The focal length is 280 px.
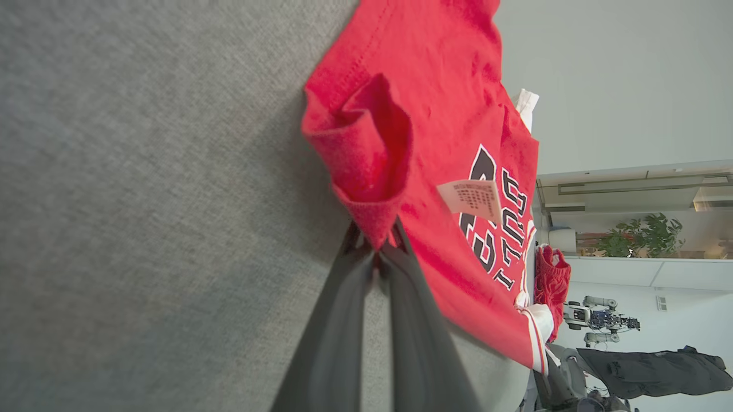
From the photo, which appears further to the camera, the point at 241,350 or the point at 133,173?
the point at 241,350

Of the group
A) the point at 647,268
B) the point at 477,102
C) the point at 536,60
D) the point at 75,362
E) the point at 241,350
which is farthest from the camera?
the point at 647,268

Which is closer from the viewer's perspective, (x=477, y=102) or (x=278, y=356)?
(x=278, y=356)

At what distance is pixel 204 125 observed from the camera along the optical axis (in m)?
0.077

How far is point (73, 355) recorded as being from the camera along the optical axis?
0.065 metres

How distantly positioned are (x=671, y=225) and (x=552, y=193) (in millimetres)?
1489

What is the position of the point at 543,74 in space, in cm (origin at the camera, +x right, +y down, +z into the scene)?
(43.3, -30.4, 67.2)

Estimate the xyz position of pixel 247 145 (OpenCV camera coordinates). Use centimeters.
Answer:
(-3.7, -1.6, 8.7)

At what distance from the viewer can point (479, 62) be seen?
8.45 inches

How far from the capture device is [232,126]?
0.271 feet

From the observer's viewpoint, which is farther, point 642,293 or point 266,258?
point 642,293

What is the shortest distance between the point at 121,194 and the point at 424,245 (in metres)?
0.125

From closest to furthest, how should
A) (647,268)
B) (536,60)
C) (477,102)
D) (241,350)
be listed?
(241,350) < (477,102) < (536,60) < (647,268)

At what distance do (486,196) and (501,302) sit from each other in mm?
109

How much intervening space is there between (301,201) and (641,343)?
366.9cm

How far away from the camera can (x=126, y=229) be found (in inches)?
2.68

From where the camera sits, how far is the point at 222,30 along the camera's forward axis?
7.8cm

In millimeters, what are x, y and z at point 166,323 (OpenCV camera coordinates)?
(-58, 36, 79)

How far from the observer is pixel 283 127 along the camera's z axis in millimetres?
95

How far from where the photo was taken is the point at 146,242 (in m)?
0.072

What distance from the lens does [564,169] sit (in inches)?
35.71

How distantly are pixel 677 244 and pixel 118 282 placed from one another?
521.5 cm

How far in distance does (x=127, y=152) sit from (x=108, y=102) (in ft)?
0.039
